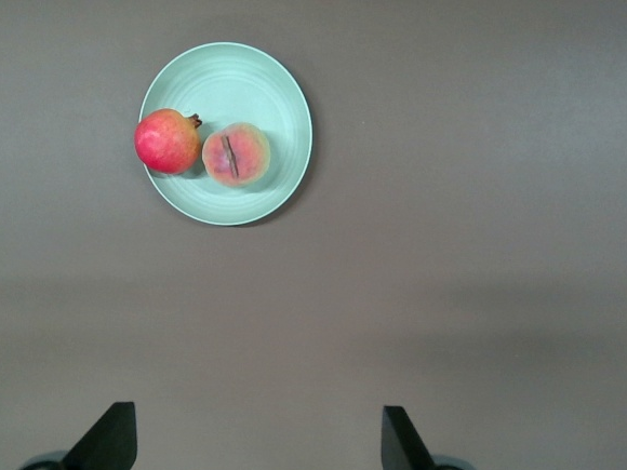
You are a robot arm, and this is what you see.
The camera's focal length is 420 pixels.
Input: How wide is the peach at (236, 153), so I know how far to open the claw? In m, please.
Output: 0.079
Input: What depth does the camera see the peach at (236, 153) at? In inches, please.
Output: 19.1
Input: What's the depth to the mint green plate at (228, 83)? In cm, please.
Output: 54.4
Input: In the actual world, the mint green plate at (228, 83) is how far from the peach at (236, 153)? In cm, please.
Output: 12.3
